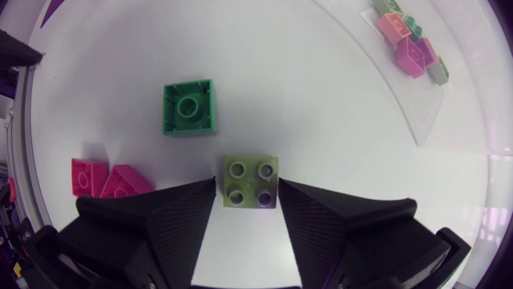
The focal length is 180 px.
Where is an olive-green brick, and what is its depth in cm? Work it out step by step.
Pixel: (250, 181)
Edge pixels: (223, 180), (278, 182)
Size in the image = √((278 − 223)² + (182 − 180)²) = 55 px
True size ≈ 3.1 cm
Distance = focal length × true size / size in the image = 180 × 3.1 / 55 = 10.1 cm
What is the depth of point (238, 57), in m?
0.131
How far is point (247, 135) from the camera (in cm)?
12.5
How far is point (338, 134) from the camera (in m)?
0.127
